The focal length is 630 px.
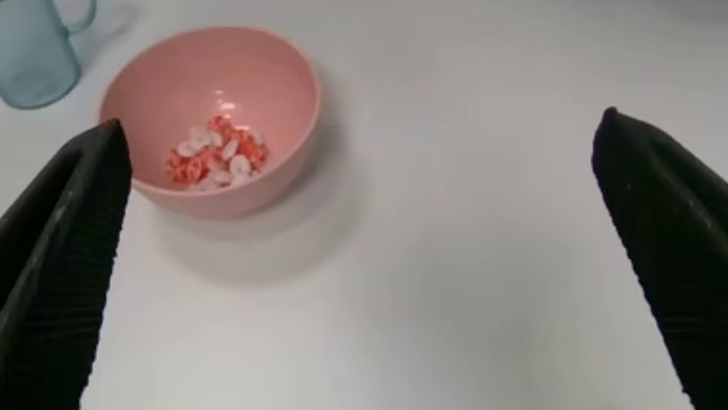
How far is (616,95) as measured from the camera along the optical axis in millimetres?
495

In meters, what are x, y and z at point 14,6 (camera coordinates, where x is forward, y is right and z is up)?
(0.412, -0.247, 0.139)

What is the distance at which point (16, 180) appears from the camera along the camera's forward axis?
1.480 feet

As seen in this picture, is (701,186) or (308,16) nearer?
(701,186)

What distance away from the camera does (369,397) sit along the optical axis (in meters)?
0.37

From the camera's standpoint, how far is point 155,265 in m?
0.41

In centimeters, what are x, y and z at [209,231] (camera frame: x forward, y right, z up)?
(42.7, -10.7, -1.8)

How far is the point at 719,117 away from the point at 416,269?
0.27m

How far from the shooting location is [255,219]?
432 mm

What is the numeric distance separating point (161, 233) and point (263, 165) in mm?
85

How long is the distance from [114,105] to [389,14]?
0.26 metres

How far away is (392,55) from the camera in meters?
0.52

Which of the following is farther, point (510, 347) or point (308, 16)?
point (308, 16)

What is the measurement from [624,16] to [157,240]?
429 mm

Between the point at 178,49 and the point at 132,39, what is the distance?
0.432 ft

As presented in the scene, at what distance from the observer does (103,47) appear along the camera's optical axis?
53.1 cm

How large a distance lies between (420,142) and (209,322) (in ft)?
0.65

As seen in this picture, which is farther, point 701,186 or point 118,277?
point 118,277

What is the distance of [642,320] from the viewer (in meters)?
0.39

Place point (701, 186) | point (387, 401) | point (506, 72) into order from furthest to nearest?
1. point (506, 72)
2. point (387, 401)
3. point (701, 186)

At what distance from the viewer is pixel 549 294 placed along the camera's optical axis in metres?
0.40

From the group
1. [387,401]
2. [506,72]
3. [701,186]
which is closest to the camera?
[701,186]

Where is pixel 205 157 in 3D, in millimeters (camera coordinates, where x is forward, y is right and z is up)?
(432, -112, 33)
